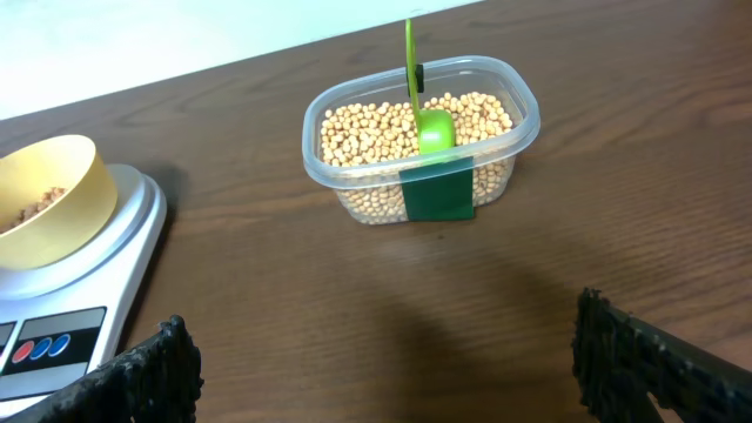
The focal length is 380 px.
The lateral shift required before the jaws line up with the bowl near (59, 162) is 0.278 m left.
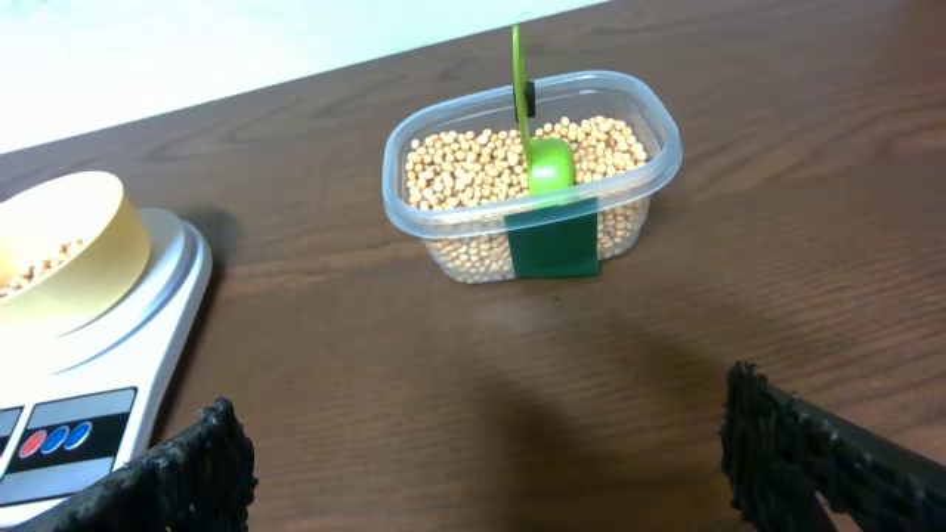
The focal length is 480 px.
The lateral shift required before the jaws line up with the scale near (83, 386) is 0.227 m left.
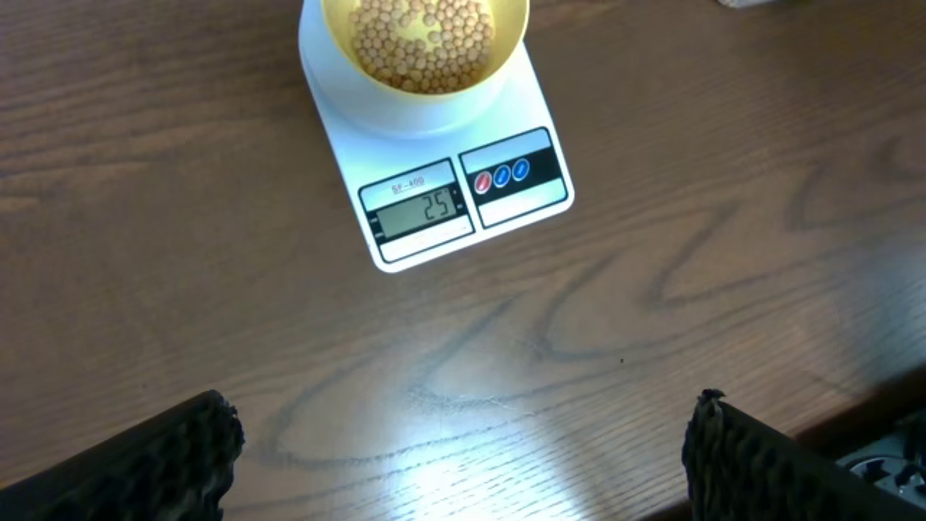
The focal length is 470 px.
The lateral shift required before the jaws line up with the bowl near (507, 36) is 0.025 m right.
